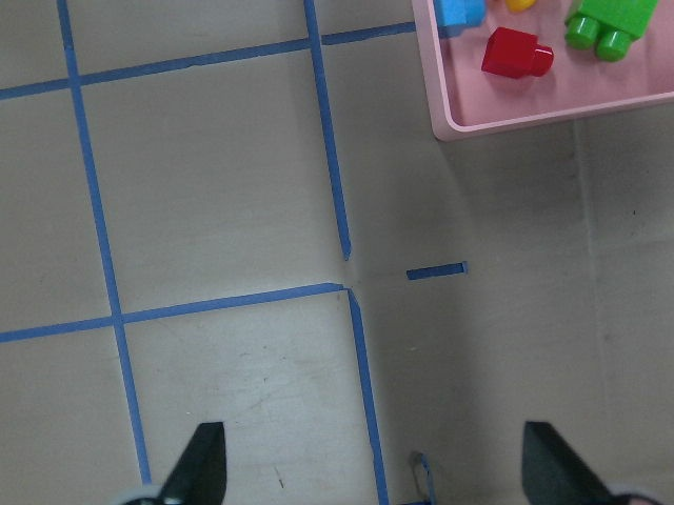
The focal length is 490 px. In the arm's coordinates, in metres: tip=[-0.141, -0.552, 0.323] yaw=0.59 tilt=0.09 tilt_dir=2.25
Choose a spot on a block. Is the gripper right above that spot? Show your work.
Block: at (516, 55)
Where the gripper would land: (358, 305)
Offset right in the picture ≈ 0.144 m
Offset up in the picture ≈ 0.228 m
Picture right, in the arm's axes = (cos(yaw), sin(yaw)) = (cos(0.59), sin(0.59)) = (0.831, 0.556)
Picture up, in the arm's axes = (-sin(yaw), cos(yaw)) = (-0.556, 0.831)
Move = offset right · picture right + offset up · picture up = 0.144 · (0.831, 0.556) + 0.228 · (-0.556, 0.831) = (-0.007, 0.270) m
Target = tip + move = (-0.141, -0.552) + (-0.007, 0.270) = (-0.148, -0.282) m
Length of the move = √((-0.007)² + 0.270²) = 0.270 m
Lined up (within 0.02 m)? 0.270 ≥ 0.02, so no
